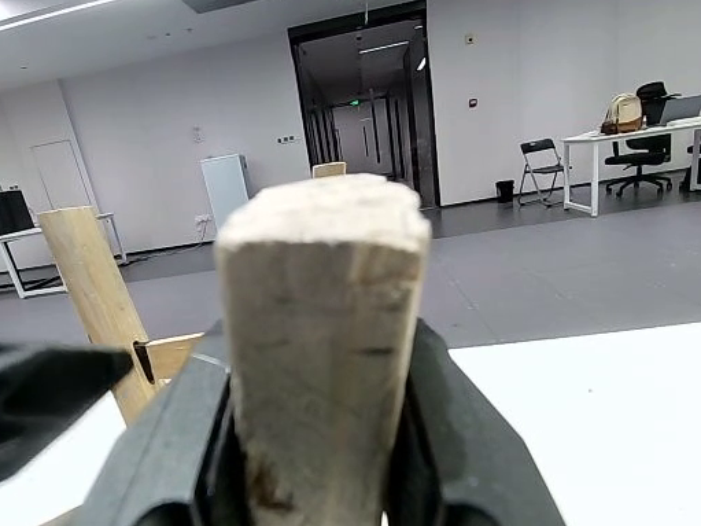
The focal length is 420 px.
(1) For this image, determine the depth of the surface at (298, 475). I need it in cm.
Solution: 6.2 cm from the camera.
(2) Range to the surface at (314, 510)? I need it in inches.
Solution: Close to 2.5 in.
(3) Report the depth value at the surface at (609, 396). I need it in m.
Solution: 0.339 m, roughly.
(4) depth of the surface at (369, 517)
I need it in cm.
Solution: Depth: 6.7 cm.
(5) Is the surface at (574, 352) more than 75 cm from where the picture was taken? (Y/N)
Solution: N
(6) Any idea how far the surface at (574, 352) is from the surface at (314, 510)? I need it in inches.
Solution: Around 16.0 in, point to point.
